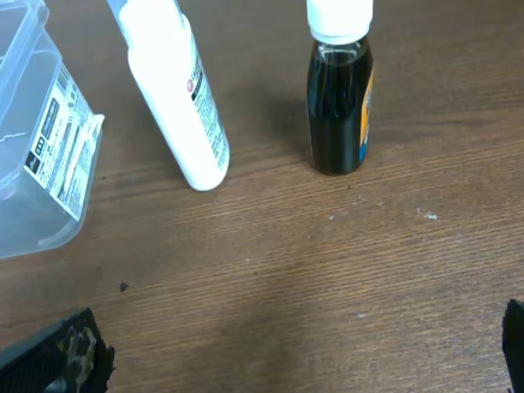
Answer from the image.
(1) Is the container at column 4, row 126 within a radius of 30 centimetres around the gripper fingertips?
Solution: yes
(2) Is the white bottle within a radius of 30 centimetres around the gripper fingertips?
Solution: yes
